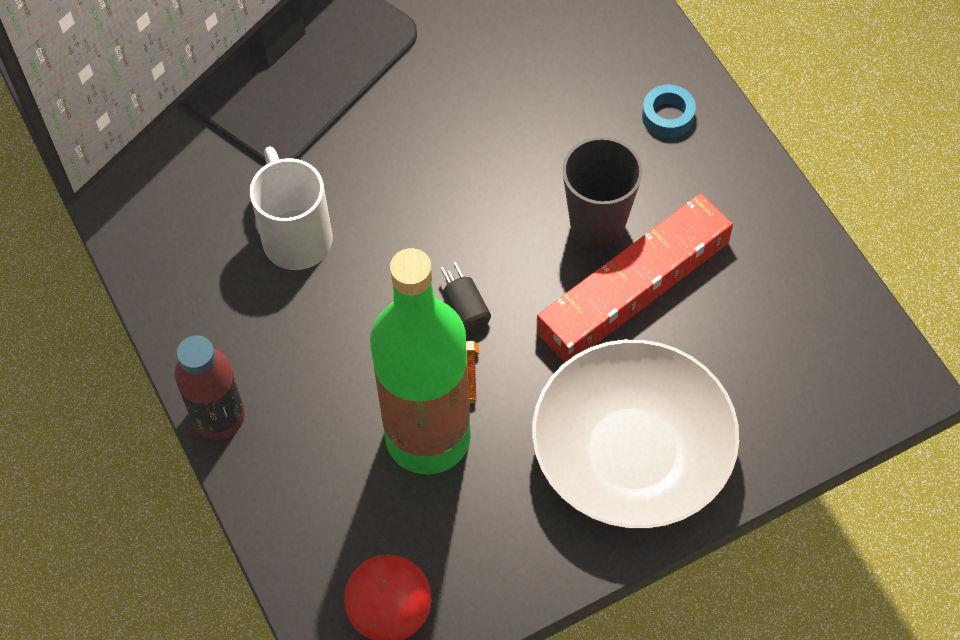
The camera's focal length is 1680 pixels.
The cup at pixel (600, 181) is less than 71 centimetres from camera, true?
no

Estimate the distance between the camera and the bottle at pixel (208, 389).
141 centimetres

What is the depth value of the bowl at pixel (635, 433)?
149 centimetres

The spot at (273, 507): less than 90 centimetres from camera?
no

